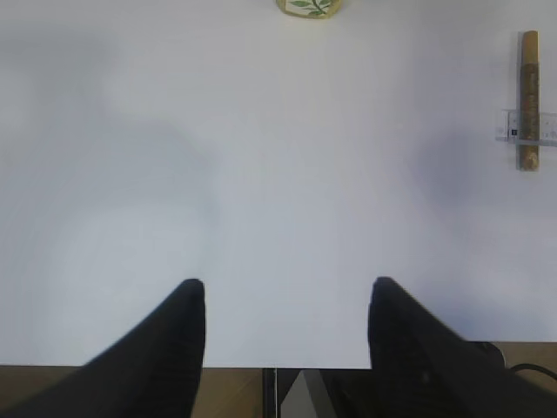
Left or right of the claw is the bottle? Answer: Right.
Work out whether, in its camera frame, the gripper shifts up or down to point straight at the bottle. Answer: Up.
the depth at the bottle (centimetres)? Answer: 38.7cm.
